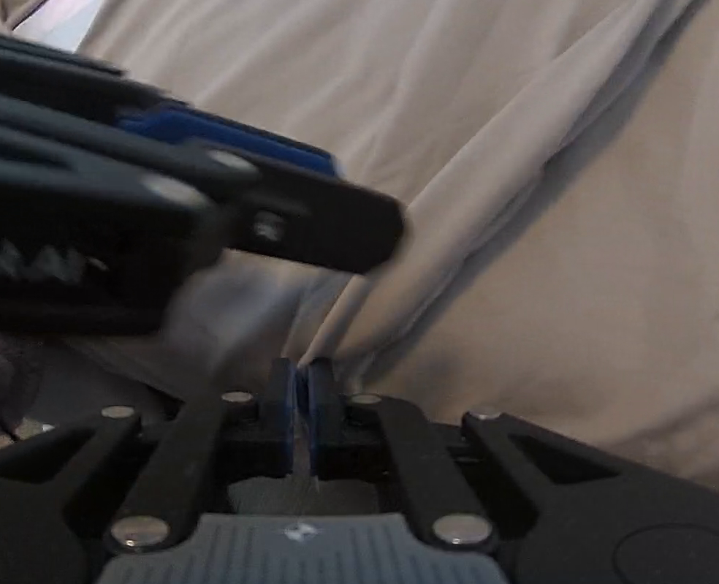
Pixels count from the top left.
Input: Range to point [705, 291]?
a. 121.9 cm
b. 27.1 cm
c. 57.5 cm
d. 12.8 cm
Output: d.
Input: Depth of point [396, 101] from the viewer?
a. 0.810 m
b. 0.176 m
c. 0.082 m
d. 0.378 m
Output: b.
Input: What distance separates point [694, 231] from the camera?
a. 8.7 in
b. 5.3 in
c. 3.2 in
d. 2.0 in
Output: b.
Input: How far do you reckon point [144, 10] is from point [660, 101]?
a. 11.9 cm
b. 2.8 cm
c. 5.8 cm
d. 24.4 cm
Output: d.
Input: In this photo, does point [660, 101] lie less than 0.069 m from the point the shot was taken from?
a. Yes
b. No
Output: b.
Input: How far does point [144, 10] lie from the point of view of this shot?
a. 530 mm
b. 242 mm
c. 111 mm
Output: b.
